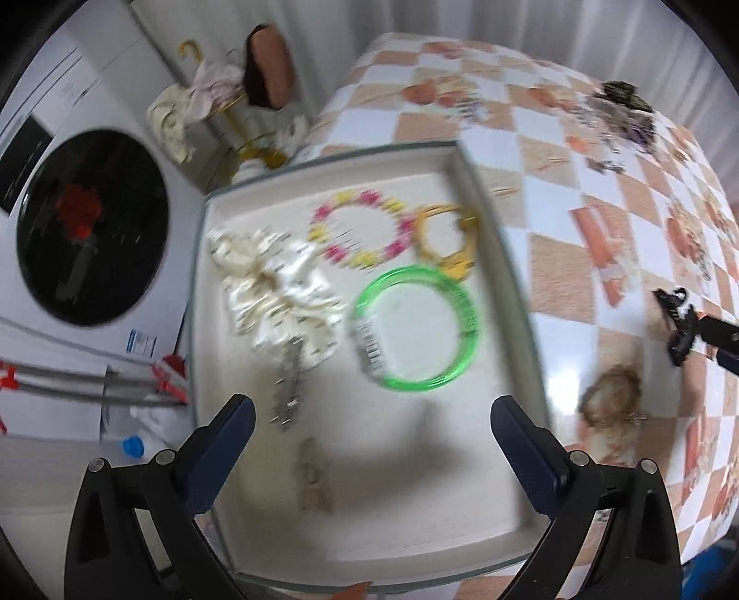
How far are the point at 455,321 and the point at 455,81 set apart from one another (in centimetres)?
32.0

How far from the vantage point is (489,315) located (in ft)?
0.596

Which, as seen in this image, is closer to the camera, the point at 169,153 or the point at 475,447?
the point at 475,447

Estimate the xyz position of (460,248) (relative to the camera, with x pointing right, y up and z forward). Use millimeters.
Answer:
(64, 49, 197)

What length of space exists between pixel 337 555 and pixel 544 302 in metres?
0.240

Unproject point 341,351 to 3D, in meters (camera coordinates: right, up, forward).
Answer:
(-0.021, -0.023, 0.186)

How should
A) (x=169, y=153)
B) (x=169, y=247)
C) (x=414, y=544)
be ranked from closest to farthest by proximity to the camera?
(x=414, y=544) → (x=169, y=153) → (x=169, y=247)

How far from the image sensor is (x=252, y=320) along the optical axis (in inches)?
6.95

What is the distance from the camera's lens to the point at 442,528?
0.490 feet

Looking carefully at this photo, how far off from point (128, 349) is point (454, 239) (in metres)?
0.869

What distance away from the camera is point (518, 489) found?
0.495 feet

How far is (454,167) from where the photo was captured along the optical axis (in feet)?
0.647

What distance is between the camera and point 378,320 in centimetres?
18.9

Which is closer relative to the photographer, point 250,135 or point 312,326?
point 312,326

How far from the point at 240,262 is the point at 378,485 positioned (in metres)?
0.170

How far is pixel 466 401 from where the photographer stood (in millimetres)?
170

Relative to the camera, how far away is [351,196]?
0.211m
